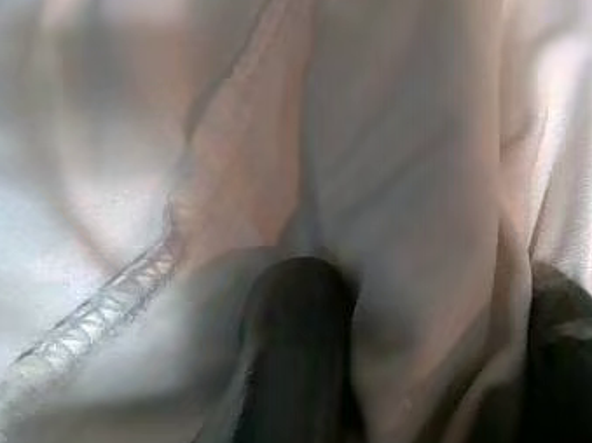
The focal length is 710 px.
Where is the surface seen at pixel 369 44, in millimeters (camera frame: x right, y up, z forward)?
(10, 24, 99)

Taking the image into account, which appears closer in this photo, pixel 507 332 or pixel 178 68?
pixel 507 332

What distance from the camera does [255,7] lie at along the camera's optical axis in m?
0.115

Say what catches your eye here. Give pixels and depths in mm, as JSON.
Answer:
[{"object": "white shirt", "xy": [388, 84], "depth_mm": 94}]

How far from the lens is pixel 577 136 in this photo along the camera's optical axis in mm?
93

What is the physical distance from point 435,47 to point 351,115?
14 mm

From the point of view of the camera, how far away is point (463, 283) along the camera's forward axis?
0.076 meters

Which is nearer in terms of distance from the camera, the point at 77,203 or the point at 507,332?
the point at 507,332

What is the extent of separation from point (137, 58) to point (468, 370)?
0.238 feet

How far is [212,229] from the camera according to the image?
0.103 metres

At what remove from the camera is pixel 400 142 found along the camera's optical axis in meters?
0.088

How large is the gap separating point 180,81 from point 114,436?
54 millimetres

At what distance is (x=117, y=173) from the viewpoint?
0.109m

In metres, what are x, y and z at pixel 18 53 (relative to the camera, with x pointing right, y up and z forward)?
(-0.043, 0.026, 0.118)

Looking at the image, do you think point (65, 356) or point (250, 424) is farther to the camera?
point (65, 356)

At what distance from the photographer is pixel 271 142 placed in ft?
0.347

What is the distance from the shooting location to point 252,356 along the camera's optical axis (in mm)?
74
